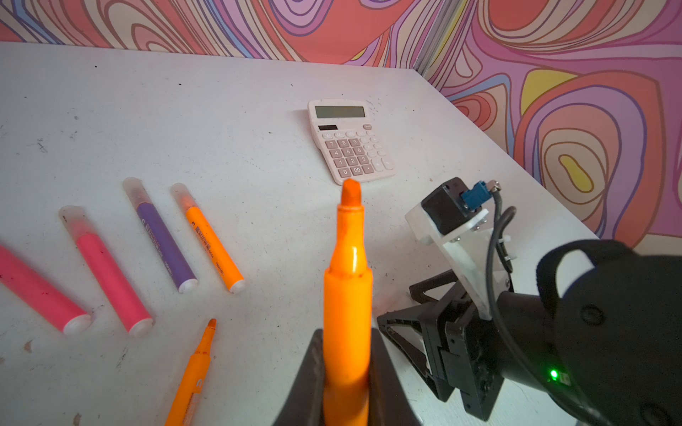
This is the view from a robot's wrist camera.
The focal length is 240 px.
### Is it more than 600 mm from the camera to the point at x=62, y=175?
no

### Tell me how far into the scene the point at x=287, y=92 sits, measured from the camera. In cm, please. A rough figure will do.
45 cm

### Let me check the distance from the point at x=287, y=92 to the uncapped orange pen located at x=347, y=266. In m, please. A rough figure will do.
0.46 m

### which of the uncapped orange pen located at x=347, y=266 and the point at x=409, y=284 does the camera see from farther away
the point at x=409, y=284

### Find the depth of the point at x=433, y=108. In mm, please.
620 mm

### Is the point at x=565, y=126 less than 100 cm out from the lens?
yes

